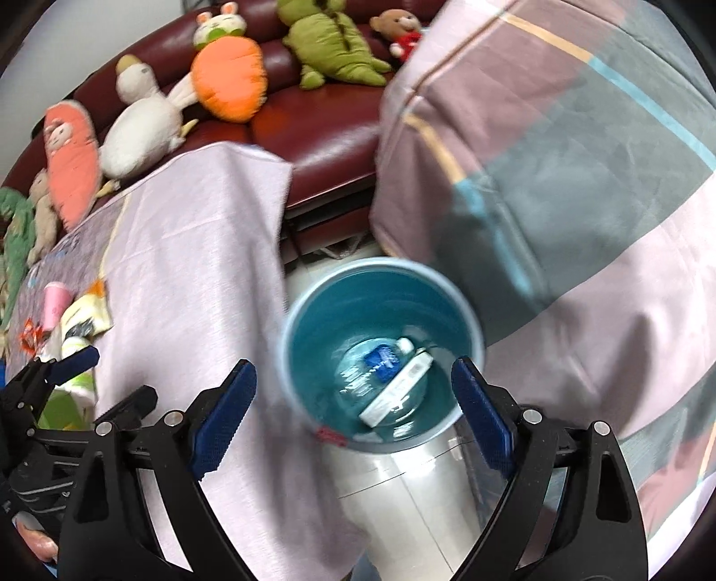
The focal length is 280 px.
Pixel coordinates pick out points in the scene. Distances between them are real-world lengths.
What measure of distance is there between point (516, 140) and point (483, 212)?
8.6 cm

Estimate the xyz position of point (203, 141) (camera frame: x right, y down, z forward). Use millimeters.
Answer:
(-429, -420, 616)

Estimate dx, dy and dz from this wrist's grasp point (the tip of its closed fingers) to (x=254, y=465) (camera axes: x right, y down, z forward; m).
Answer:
(-0.091, 0.124, 0.070)

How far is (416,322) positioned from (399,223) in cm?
16.3

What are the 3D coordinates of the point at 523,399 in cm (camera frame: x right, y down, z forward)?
(16.1, 10.6, 21.0)

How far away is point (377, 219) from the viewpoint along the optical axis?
1.426ft

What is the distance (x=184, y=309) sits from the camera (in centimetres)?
27.1

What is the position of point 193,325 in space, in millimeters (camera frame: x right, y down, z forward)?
(-175, 40, 261)

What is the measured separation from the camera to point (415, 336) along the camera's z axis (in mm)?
479

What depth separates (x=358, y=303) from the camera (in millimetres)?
421

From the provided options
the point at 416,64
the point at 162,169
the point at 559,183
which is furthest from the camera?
the point at 162,169

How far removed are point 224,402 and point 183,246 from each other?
319mm

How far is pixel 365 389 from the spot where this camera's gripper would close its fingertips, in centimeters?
38.7

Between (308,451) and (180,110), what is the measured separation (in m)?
0.997

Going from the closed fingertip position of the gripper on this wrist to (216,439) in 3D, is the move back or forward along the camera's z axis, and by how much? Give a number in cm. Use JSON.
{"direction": "back", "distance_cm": 6.0}

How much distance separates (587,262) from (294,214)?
0.551 metres

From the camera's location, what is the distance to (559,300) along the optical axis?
0.514 ft

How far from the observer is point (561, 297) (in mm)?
154

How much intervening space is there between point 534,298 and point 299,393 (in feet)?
0.833

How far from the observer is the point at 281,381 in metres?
0.285

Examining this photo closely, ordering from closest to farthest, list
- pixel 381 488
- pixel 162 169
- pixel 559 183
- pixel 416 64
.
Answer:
pixel 559 183 → pixel 416 64 → pixel 162 169 → pixel 381 488

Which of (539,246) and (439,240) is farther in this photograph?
(439,240)

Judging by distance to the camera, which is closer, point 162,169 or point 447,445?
point 162,169

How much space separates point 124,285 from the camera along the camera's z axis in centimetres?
29.9

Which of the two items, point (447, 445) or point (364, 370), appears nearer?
point (364, 370)

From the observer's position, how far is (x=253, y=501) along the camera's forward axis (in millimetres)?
177

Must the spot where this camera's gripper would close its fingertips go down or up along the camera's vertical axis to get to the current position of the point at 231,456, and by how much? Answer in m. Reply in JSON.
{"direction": "down", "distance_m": 0.116}
